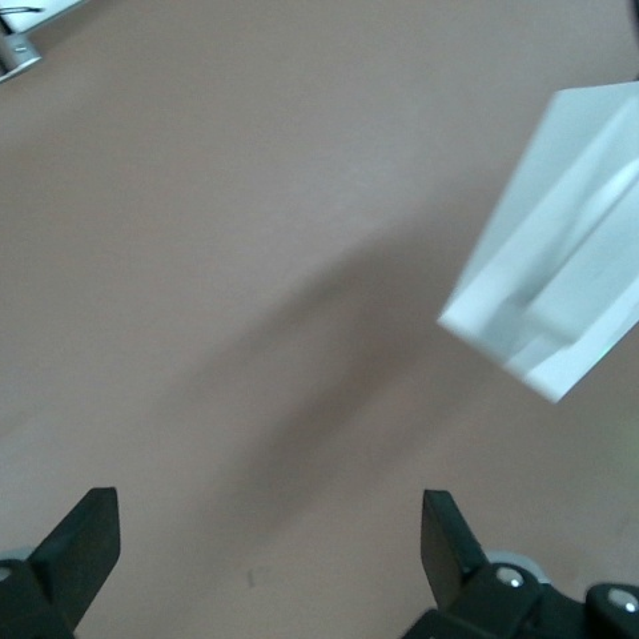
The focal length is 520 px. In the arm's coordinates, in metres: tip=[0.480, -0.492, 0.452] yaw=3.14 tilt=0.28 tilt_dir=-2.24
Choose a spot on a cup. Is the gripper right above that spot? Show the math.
Cup: at (591, 253)
Spot straight below the gripper: (227, 430)
Error right in the image ≈ 0.158 m
Error up in the image ≈ 0.102 m
Image right, in the arm's axes = (cos(yaw), sin(yaw)) = (cos(3.14), sin(3.14)) = (-1.000, 0.002)
Image up, in the arm's axes = (-sin(yaw), cos(yaw)) = (-0.002, -1.000)
Move = error right * image right + error up * image up = 0.158 * (-1.000, 0.002) + 0.102 * (-0.002, -1.000) = (-0.158, -0.102) m
Target = tip + move = (0.480, -0.492) + (-0.158, -0.102) = (0.322, -0.594) m
Length of the move = sqrt((-0.158)^2 + (-0.102)^2) = 0.188 m
Lined up (within 0.02 m)? 0.188 >= 0.02, so no
